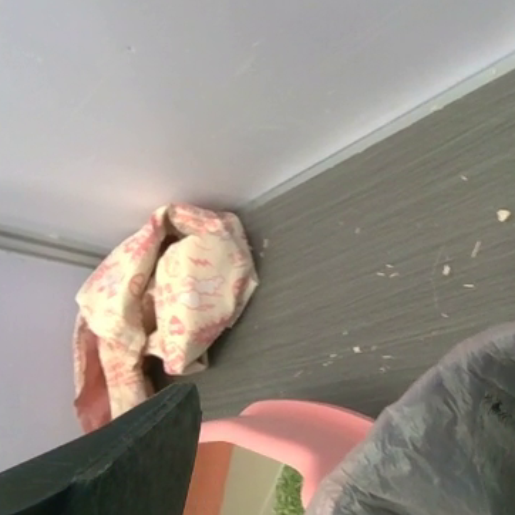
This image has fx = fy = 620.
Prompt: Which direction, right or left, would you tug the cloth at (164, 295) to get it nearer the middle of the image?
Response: right

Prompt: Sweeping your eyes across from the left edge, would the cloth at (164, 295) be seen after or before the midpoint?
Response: before

